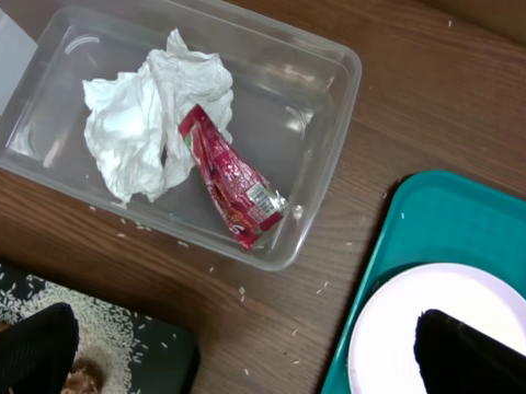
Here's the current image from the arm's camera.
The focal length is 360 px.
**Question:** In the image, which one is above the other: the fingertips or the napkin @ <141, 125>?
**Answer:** The napkin @ <141, 125>.

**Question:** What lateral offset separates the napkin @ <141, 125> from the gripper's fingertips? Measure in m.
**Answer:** 0.105 metres to the left.

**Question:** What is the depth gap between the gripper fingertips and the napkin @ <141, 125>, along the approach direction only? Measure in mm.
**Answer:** 274 millimetres.

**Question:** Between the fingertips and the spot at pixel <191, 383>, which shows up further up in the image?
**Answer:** The fingertips.

